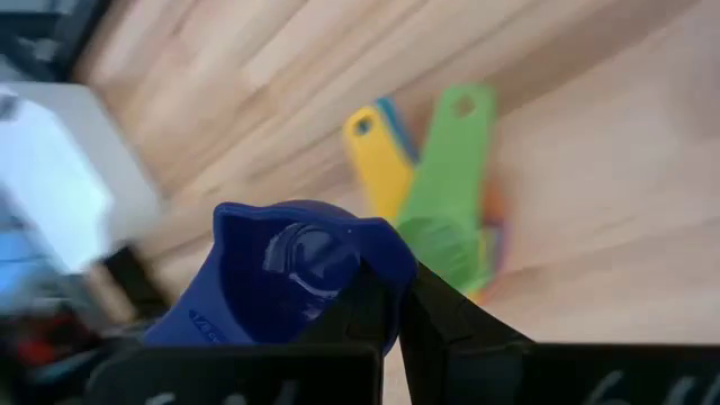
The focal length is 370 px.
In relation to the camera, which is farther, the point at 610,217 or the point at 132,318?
the point at 132,318

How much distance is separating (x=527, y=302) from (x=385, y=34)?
228 mm

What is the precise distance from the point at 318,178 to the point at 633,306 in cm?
25.6

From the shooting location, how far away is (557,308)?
273mm

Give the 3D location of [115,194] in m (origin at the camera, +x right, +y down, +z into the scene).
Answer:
(-0.263, -0.010, 0.392)

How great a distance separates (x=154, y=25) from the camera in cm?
34.8

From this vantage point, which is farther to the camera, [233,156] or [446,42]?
[233,156]

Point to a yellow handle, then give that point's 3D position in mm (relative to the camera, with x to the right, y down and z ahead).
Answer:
[377,159], at (12, -27, 226)

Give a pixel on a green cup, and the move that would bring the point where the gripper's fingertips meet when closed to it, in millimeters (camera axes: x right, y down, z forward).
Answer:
(450, 226), offset (44, -5, 102)

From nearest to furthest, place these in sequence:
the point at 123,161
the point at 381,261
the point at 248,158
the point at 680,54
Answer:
the point at 381,261 → the point at 680,54 → the point at 248,158 → the point at 123,161

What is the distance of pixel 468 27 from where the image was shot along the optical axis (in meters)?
0.23

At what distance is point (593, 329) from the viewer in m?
0.27

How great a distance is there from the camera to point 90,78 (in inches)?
16.47

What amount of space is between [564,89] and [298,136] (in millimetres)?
204

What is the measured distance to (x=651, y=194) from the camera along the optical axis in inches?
8.68

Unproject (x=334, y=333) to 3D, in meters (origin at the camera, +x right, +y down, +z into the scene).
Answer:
(-0.004, 0.022, 0.060)

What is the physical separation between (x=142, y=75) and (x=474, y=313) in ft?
1.40

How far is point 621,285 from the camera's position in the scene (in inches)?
9.71

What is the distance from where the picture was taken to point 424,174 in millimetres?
211
